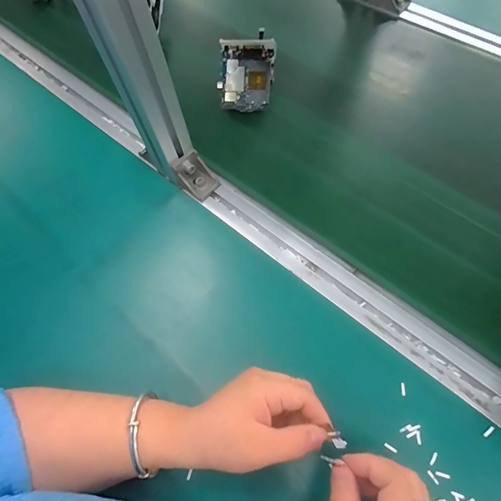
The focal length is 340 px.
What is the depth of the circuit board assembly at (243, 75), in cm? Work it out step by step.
Endpoints: (260, 28), (260, 111)
True size ≈ 11.5 cm
Size in the image = 111 - 28 = 83 px
Depth = focal length * true size / size in the image = 340 * 11.5 / 83 = 47.1 cm
